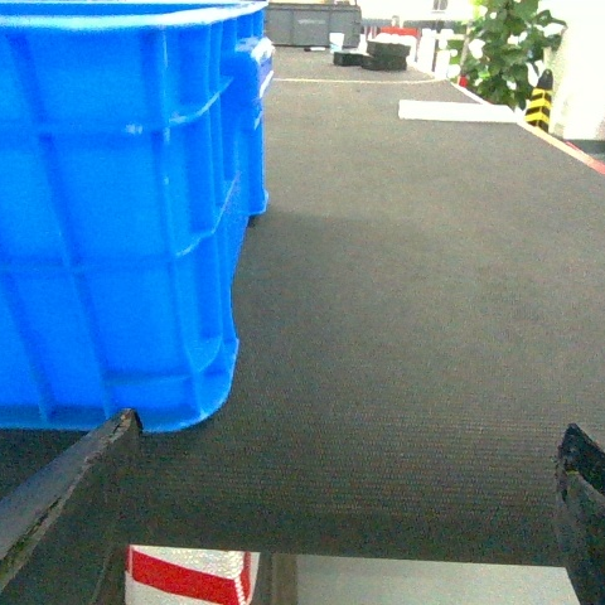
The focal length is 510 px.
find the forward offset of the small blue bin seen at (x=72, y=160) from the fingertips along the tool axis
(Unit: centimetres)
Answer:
9.1 centimetres
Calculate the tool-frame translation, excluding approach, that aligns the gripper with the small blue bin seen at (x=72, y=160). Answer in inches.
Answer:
left 3.2 inches / up 1.2 inches
